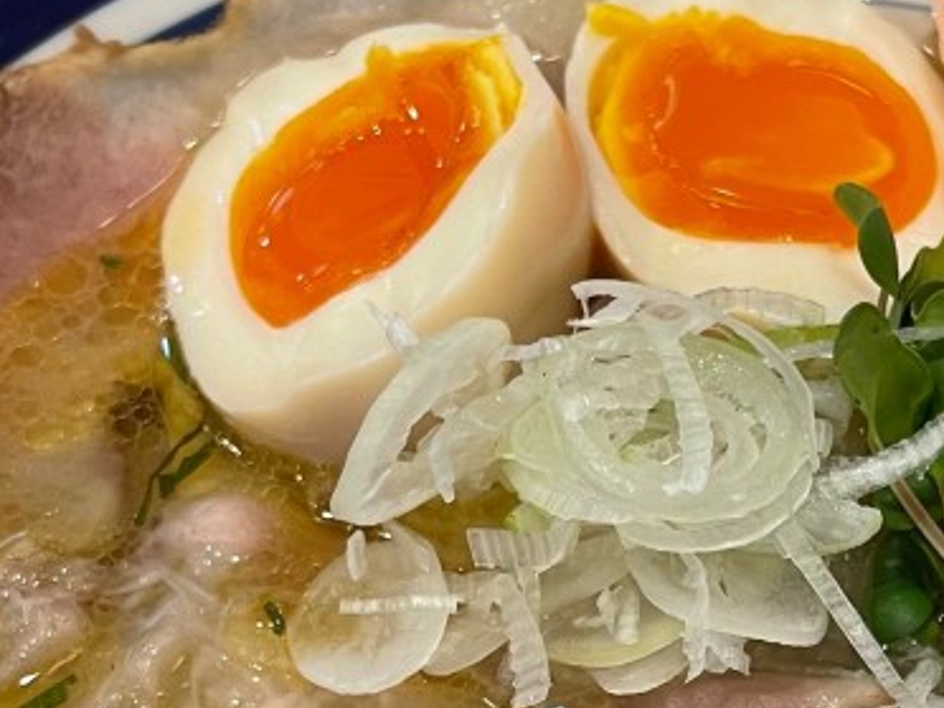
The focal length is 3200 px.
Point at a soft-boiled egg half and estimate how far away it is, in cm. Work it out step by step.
Location: (371, 222)
Opposite edges: (189, 369), (546, 87)
Span in pixels = sqrt((546 - 189)^2 + (369 - 87)^2) = 455 px
Real span ≈ 4.7 cm
Distance from the camera = focal length * real span / span in pixels = 3200 * 4.7 / 455 = 33.1 cm
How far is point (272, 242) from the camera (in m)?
0.333
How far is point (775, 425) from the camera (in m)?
0.311
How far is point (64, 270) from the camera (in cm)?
35.1
